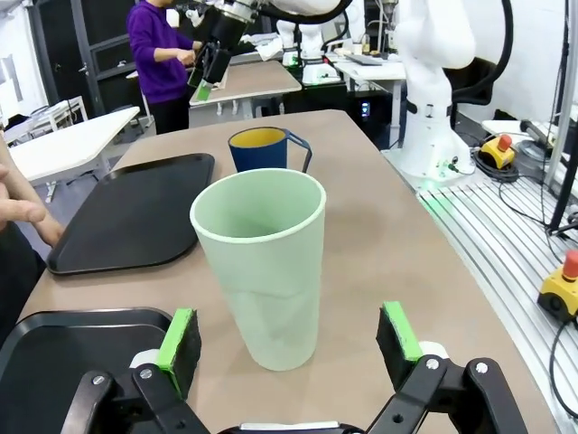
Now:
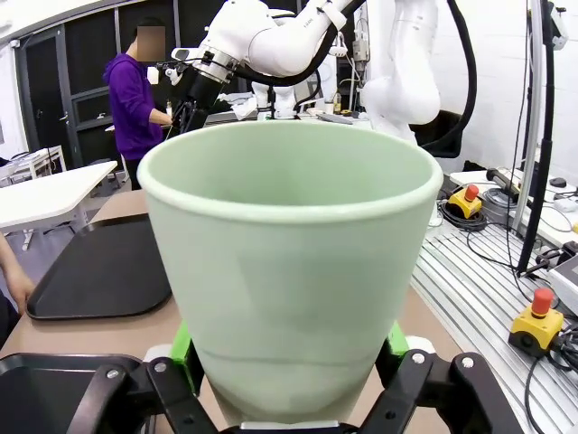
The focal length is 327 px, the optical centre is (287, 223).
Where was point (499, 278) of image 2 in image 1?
[531, 235]
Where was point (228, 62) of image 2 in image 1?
[252, 2]
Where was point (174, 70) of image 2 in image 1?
[195, 12]
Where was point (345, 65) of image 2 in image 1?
[373, 7]
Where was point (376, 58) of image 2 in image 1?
[405, 1]
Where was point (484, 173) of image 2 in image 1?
[518, 123]
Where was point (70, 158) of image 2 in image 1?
[92, 108]
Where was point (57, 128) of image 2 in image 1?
[76, 80]
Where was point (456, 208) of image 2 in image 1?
[489, 157]
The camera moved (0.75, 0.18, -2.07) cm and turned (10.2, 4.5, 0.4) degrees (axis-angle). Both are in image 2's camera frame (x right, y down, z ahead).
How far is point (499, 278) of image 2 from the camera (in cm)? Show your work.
In image 1: (531, 235)
Lens distortion: too large to triangulate
Estimated depth ≈ 63.0 cm
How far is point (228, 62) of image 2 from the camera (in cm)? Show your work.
In image 1: (252, 2)
Lens distortion: too large to triangulate
Estimated depth ≈ 54.9 cm
